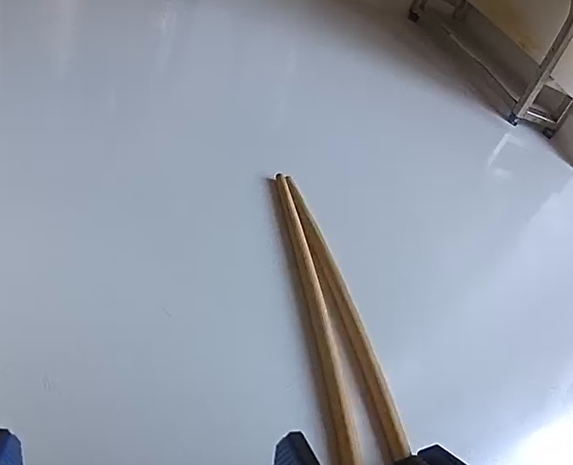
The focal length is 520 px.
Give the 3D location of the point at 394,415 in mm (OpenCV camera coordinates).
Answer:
(43, 67, 187)

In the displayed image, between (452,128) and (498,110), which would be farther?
(498,110)

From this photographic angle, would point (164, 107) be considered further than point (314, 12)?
No

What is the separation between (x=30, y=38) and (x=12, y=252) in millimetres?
180

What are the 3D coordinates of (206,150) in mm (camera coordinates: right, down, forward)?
(-39, -41, 258)

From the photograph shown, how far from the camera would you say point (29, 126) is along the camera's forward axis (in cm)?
22.5

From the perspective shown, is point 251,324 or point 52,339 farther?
point 251,324

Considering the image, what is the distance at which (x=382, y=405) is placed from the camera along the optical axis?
0.626 ft

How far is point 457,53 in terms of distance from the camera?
1.839ft

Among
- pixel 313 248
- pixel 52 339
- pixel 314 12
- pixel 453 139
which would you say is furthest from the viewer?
pixel 314 12

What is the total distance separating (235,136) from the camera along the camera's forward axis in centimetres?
27.7

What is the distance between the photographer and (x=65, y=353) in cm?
15.6

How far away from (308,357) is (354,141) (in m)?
0.170

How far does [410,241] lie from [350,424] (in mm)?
123

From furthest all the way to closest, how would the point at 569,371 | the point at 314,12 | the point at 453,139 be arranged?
the point at 314,12, the point at 453,139, the point at 569,371

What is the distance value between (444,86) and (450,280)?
0.904 feet

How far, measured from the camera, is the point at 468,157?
0.384 metres

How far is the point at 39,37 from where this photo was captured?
28.7 cm

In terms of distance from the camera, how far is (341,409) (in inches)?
7.12

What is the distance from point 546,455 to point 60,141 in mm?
277

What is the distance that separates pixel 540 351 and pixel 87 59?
308 mm

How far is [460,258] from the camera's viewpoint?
28.6cm

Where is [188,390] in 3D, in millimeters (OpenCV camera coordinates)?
(-32, 53, 165)
